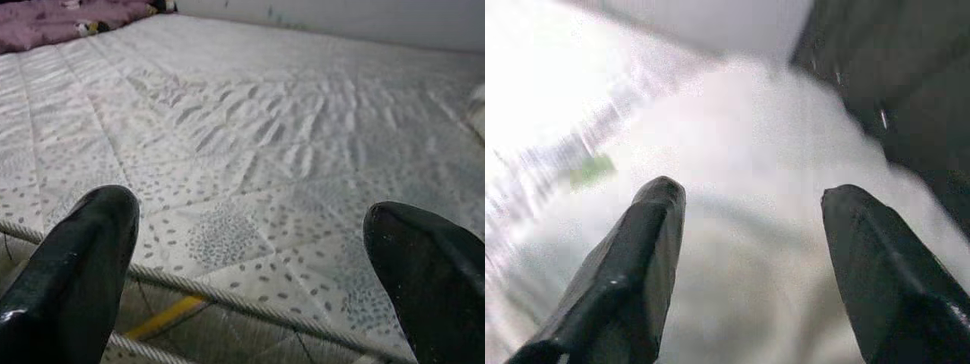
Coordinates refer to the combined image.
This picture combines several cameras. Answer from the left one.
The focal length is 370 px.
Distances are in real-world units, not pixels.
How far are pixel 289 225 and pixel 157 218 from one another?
0.138 metres

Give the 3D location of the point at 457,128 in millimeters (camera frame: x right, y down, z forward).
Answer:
(400, -99, 688)

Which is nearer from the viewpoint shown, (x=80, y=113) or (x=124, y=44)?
(x=80, y=113)

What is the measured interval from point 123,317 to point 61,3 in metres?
1.307

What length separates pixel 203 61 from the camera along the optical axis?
0.919m

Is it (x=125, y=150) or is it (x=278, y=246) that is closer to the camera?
(x=278, y=246)

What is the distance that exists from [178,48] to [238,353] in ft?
2.937

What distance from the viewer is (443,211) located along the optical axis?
444 mm

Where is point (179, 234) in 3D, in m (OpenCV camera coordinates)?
(-0.063, 0.052, 0.359)

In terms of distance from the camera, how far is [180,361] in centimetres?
30.9

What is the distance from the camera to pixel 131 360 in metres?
0.329

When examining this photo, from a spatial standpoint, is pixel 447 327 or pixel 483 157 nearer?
pixel 447 327

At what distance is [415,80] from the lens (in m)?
0.946

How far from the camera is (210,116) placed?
24.51 inches

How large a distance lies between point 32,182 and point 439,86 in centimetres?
91.9

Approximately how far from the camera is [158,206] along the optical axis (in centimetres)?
39.5

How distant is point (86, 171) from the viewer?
0.441 metres

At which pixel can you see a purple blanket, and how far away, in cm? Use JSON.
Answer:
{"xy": [33, 19], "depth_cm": 105.8}
